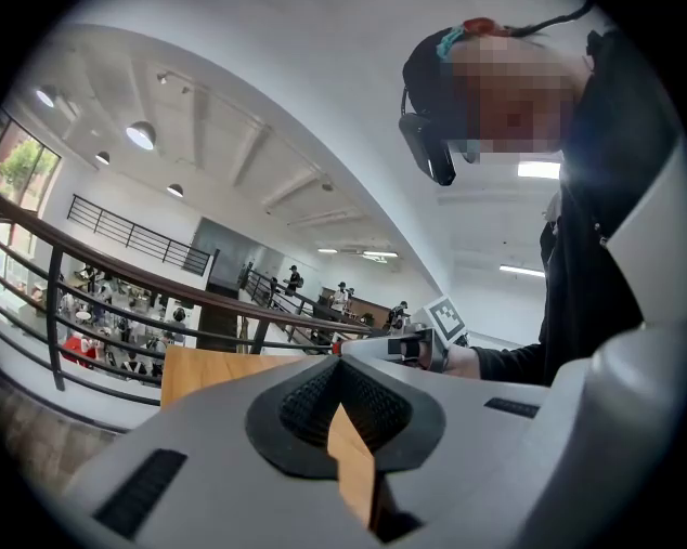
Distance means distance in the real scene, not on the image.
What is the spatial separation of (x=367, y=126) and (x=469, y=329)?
3989 mm

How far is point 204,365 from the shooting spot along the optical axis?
424mm

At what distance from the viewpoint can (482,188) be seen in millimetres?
1692

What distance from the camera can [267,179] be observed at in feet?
10.85

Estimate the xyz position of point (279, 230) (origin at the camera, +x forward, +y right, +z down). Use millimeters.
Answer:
(4901, -2037, -1413)

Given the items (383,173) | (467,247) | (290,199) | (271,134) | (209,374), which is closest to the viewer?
(209,374)

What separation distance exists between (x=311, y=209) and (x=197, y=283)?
3614 millimetres

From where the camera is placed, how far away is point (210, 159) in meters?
2.64

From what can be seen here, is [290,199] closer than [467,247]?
No

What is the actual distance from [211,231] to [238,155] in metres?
2.32

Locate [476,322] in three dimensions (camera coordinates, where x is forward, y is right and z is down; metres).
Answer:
(2.936, 2.893, 1.033)

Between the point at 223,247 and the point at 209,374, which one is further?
the point at 223,247

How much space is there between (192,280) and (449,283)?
6442 mm

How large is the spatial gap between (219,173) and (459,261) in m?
6.27

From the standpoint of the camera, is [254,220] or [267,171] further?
[254,220]

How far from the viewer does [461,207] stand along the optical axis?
7.063 feet

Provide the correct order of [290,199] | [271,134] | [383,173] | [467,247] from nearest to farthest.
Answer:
[383,173] → [271,134] → [467,247] → [290,199]

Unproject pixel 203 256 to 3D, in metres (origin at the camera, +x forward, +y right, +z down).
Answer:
(3.640, -3.810, -0.512)

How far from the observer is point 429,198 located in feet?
6.86

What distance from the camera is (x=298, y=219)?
4.53 metres

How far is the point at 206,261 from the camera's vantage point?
12.096 ft

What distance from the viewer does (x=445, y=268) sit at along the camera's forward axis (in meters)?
3.08

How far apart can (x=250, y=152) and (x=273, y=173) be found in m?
0.67
